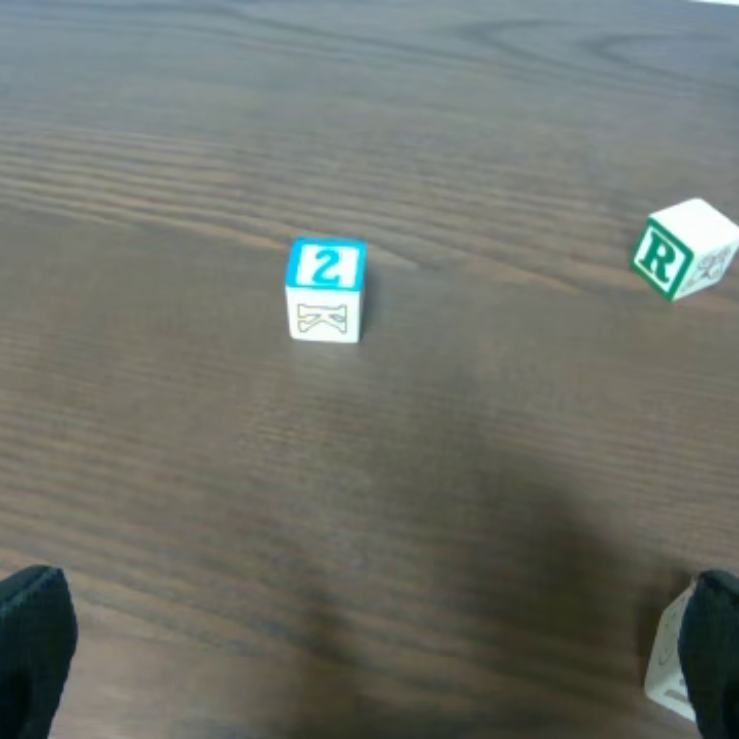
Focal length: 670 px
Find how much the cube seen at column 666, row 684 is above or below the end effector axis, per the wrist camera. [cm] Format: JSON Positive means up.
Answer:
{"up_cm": -9.1}
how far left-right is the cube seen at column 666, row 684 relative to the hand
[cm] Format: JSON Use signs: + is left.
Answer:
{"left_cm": -8.5}
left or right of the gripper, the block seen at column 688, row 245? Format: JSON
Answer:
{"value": "right"}
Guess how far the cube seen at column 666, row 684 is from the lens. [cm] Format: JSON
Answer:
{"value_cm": 18.9}
